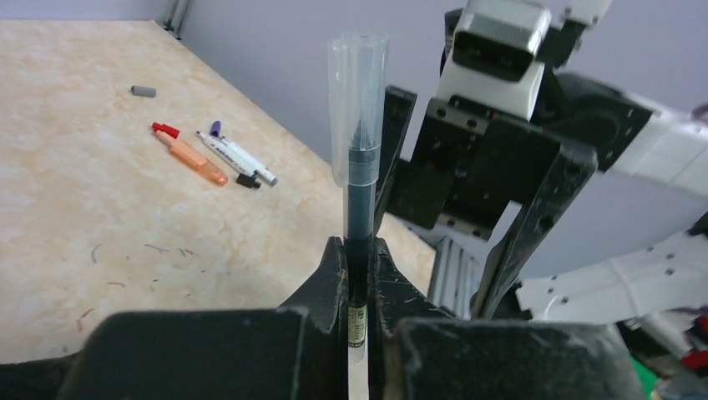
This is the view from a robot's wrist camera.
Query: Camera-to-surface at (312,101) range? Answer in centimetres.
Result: 73.9
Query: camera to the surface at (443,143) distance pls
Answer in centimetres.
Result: 23.9
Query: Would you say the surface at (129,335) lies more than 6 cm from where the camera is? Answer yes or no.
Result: no
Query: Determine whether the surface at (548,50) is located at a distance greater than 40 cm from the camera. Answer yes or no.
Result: no
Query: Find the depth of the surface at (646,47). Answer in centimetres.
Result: 53.7
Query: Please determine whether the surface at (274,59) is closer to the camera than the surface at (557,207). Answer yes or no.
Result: no
